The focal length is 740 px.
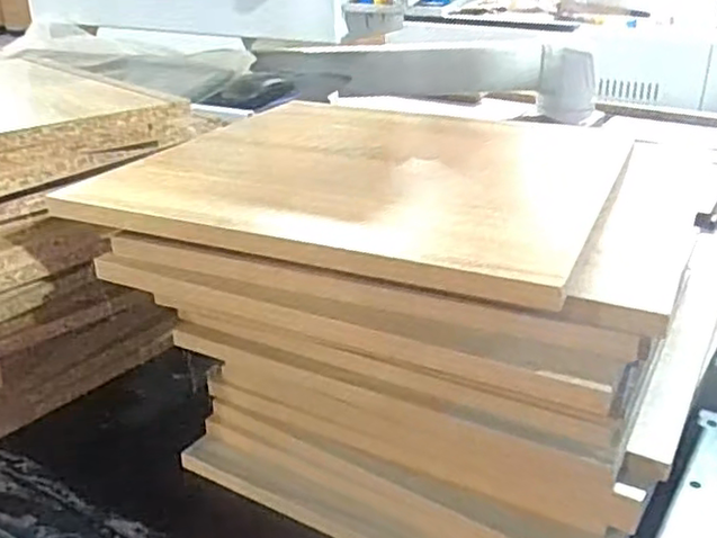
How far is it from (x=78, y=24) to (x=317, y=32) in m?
0.474

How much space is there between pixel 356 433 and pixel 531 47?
940mm

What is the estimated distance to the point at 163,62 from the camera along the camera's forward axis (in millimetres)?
1114

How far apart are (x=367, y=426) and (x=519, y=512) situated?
142mm

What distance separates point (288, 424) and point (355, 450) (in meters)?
0.069

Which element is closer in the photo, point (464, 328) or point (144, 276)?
point (464, 328)

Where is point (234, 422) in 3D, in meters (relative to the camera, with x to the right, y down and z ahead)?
(-0.114, 0.141, 0.676)

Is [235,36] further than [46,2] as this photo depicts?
No

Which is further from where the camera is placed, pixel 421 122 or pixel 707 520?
pixel 421 122

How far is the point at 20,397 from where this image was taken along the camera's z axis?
28.97 inches

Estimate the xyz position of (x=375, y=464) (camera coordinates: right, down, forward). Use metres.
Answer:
(0.014, 0.163, 0.613)

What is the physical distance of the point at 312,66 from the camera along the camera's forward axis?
1.265 metres

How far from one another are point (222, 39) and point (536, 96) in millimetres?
605

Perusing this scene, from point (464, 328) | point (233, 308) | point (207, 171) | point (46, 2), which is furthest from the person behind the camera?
point (46, 2)

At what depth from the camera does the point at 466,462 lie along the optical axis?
586mm

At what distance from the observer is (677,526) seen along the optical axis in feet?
2.007

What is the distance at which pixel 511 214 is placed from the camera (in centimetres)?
50.1

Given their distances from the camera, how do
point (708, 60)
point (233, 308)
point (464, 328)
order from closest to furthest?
point (464, 328) < point (233, 308) < point (708, 60)

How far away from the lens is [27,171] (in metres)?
0.604

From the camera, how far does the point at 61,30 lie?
4.108 feet

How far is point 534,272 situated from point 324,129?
0.348m

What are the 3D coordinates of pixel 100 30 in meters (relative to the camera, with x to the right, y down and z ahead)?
(-0.437, -0.404, 1.250)

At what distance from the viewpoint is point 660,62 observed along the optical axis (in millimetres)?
2581
